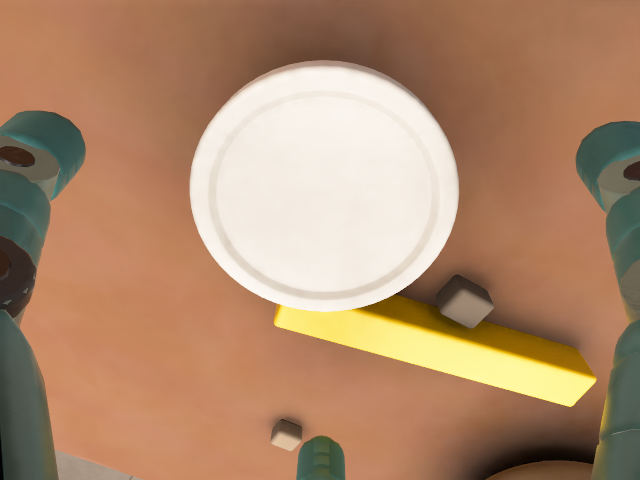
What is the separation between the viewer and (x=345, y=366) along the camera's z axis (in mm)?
218

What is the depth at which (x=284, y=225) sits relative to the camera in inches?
4.77

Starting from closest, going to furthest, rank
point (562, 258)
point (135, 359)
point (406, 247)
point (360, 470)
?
point (406, 247) < point (562, 258) < point (135, 359) < point (360, 470)

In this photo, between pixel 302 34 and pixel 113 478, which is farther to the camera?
pixel 113 478

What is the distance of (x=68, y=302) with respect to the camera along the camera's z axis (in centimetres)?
20.2

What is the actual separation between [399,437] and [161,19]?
22.6 cm

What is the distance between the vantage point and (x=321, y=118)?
0.106 m

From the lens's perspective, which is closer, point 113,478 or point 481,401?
point 481,401

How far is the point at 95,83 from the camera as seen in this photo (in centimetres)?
15.2

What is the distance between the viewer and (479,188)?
16.8cm

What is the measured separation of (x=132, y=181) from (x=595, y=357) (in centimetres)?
22.0

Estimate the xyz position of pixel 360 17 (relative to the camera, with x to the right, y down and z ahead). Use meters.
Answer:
(0.013, -0.070, 0.140)

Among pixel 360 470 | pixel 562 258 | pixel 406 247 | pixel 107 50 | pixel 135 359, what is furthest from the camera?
pixel 360 470

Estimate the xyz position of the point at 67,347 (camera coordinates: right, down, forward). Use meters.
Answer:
(-0.123, 0.052, 0.216)

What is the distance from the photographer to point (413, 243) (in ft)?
0.404

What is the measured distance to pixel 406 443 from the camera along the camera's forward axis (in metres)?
0.246

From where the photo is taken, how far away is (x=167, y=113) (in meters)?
0.157

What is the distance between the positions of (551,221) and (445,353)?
6.7cm

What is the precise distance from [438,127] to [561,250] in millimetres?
108

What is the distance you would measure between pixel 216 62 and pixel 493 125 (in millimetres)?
97

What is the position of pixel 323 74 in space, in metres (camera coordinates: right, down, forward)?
(0.001, -0.037, 0.099)

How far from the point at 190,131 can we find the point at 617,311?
0.638 ft

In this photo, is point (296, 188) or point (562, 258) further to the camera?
point (562, 258)
